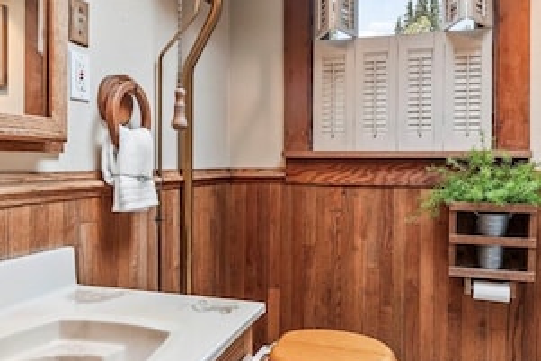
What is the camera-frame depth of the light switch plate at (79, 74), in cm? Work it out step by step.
Opposite edges: (79, 48), (80, 102)
Actual size parallel to the image plane ~ 13.1 cm
Apparent size = sqrt((80 - 79)**2 + (102 - 48)**2) = 54 px
Focal length ~ 480 px
Distance from the camera = focal length * actual size / apparent size = 480 * 13.1 / 54 = 116.4 cm
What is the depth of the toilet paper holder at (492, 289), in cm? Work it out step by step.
Opposite edges: (464, 289), (514, 293)
Actual size parallel to the image plane ~ 17.9 cm
Apparent size = sqrt((514 - 464)**2 + (293 - 289)**2) = 50 px
Distance from the camera = focal length * actual size / apparent size = 480 * 17.9 / 50 = 171.8 cm
